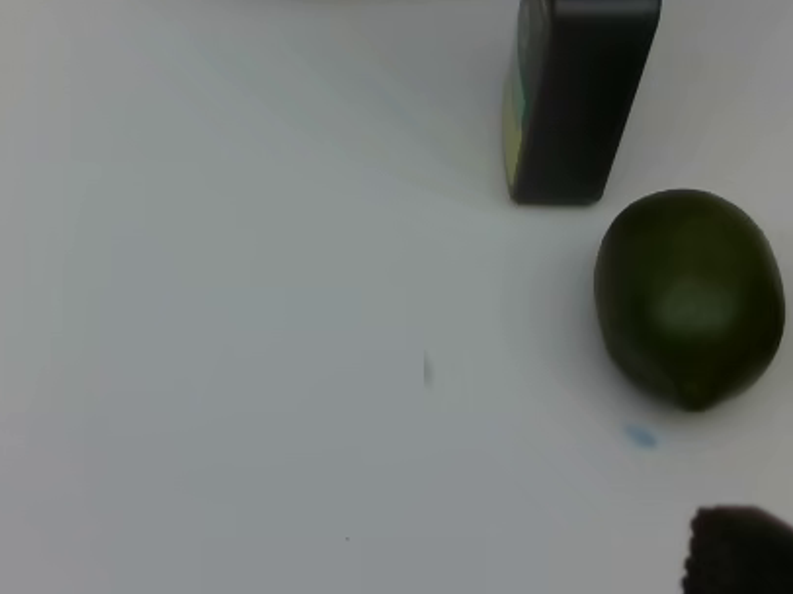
Which side of the frame, left or right, holds the green fruit at column 688, row 297? -> Right
Sharing only one half of the picture, right or left, which half would mostly leave out the dark green bottle at column 581, row 79? -> Left
To place a caption next to the dark green bottle at column 581, row 79 outside the gap between the dark green bottle at column 581, row 79 and the gripper, should it sit to the right or left of the dark green bottle at column 581, row 79? -> Right
